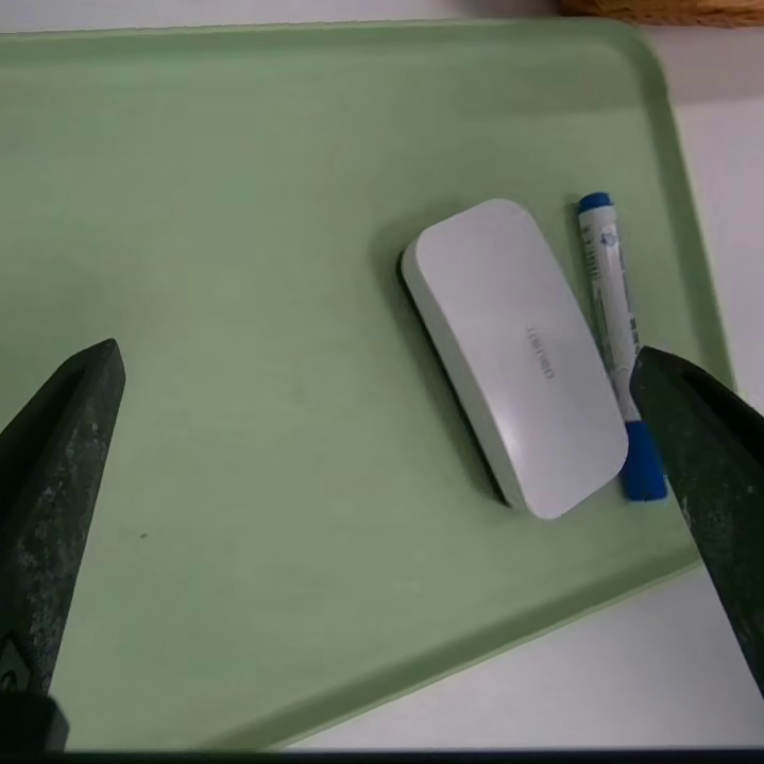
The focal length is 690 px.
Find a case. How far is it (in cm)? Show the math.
Pixel: (513, 356)
Edges: (456, 215), (585, 498)
Apparent span = √((585 - 456)² + (498 - 215)²) = 311 px
Physical span ≈ 12.9 cm
Depth = focal length × physical span / apparent span = 690 × 12.9 / 311 = 28.6 cm
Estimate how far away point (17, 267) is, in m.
0.24
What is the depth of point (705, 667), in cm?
33.6
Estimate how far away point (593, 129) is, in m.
0.34
